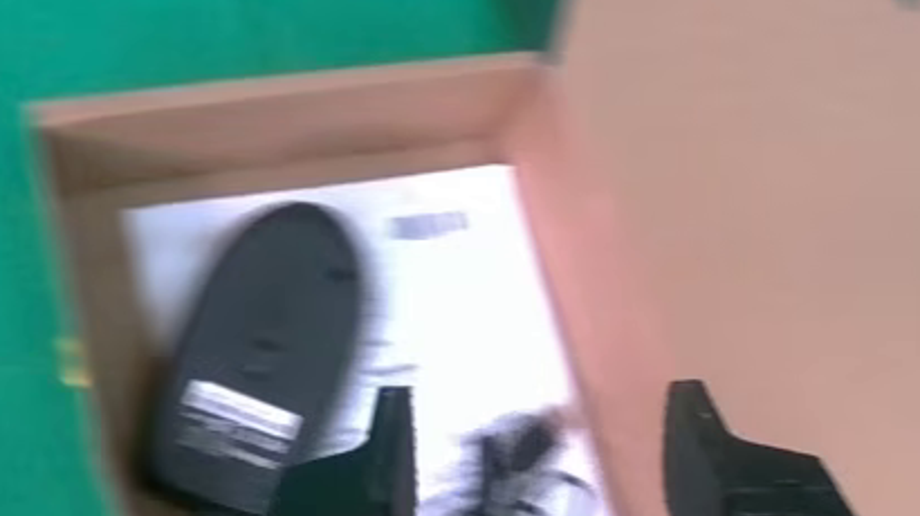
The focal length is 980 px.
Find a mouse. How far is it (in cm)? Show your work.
Location: (254, 360)
Edges: (194, 509), (335, 218)
Apparent span = √((335 - 194)² + (509 - 218)²) = 323 px
Real span ≈ 10.6 cm
Depth = focal length · real span / apparent span = 980 · 10.6 / 323 = 32.2 cm
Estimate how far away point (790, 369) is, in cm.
35.3
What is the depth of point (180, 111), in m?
0.294
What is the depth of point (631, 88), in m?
0.346
